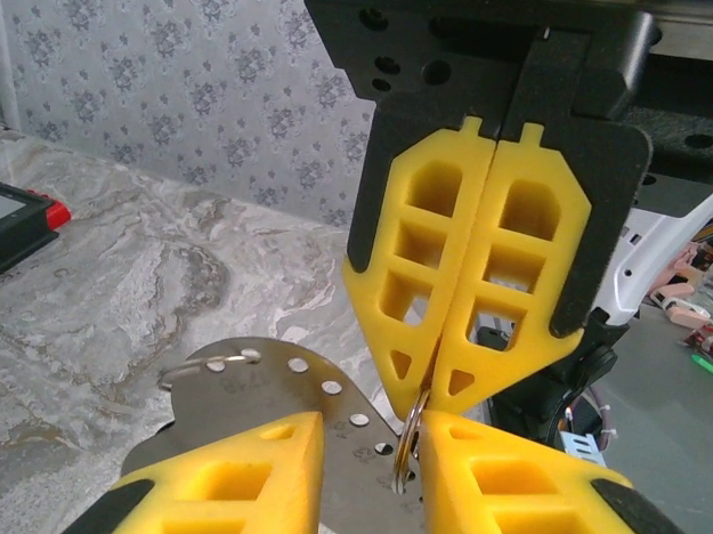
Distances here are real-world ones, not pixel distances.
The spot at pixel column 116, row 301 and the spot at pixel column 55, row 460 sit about 16cm from each other.
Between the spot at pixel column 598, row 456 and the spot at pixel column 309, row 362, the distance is 45cm.
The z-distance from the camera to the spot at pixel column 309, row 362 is 12cm.
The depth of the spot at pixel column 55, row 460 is 30cm.
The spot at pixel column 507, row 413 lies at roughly 44cm from the camera.
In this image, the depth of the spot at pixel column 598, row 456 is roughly 44cm.
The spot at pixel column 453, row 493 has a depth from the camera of 6cm.
